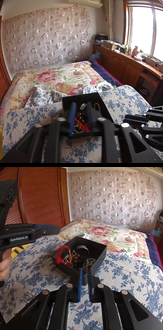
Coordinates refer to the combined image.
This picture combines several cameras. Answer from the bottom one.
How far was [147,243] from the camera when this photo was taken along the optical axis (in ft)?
2.52

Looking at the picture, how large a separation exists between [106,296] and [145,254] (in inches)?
34.51

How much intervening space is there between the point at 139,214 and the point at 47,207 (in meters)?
1.91

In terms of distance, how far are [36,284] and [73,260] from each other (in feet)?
0.49

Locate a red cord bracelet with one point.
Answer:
[61, 253]

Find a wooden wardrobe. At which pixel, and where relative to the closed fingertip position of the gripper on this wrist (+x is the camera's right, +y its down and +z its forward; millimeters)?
(41,198), offset (-547, -712, 642)

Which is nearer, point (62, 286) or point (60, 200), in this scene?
point (62, 286)

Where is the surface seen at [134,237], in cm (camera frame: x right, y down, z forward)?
(74.8, -16.6, 90.3)

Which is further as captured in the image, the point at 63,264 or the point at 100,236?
the point at 100,236

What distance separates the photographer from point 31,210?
27.77 inches

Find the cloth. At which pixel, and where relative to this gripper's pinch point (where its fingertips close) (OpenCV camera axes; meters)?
(122, 273), offset (0.121, 0.036, 0.077)

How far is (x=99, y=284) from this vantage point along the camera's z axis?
0.08m

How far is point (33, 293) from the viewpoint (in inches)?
6.69

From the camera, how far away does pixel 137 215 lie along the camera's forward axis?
1355 mm

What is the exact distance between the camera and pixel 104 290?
68mm

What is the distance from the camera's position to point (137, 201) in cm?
117.4

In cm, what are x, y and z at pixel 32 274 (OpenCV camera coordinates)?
(-18.1, 9.3, 22.6)

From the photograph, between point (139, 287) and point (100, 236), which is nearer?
point (139, 287)

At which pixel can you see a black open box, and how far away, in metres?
(97, 248), 0.248 metres

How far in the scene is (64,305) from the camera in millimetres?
50

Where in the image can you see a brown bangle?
(82,247)

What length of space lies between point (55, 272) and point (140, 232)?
1.35 meters
